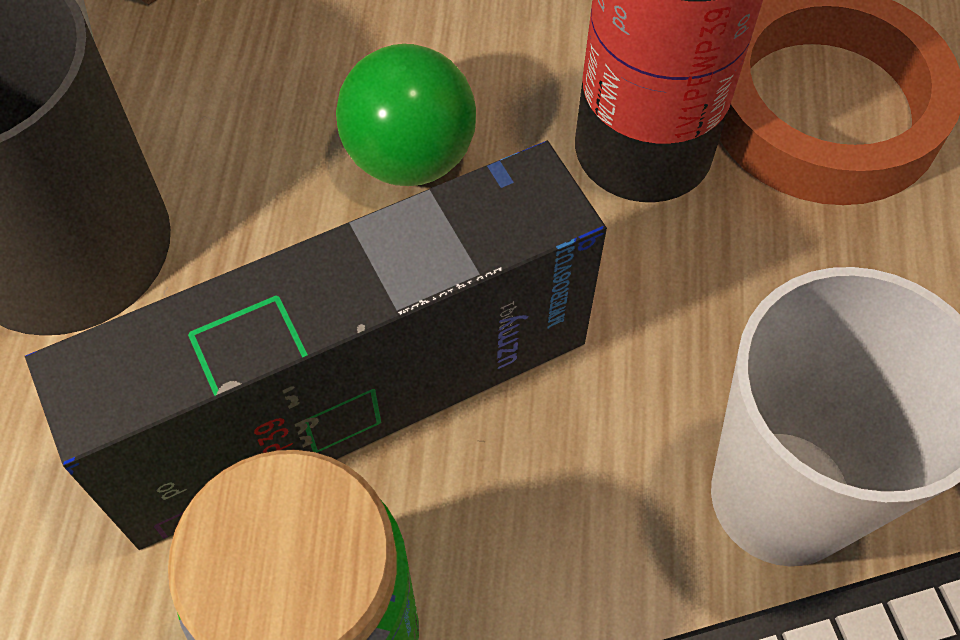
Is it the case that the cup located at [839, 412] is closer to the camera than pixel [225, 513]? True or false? False.
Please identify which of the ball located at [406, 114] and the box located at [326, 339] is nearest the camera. box
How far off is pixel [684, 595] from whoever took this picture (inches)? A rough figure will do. 15
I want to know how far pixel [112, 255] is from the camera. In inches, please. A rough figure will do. 16
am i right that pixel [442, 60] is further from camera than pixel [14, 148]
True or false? True.
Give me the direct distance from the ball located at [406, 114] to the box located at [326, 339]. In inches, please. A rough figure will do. 5
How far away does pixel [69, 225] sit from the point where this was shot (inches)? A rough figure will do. 15
